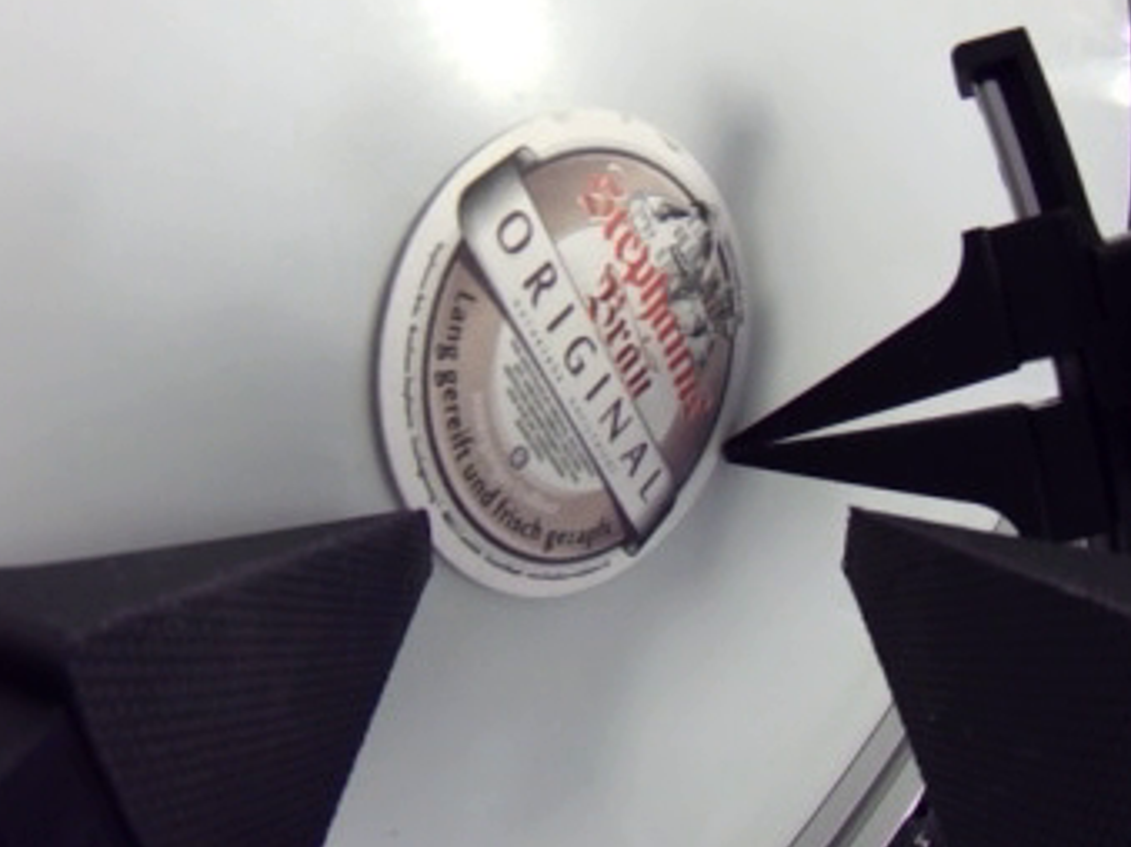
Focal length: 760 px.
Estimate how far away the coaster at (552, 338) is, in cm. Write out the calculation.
Real size ~ 9.7 cm
Edges: (485, 586), (627, 117)
Apparent size = sqrt((627 - 485)**2 + (586 - 117)**2) = 490 px
Depth = focal length * real size / apparent size = 760 * 9.7 / 490 = 15.0 cm
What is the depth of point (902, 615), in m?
0.090
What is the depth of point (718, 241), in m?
0.174
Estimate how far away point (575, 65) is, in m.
0.143
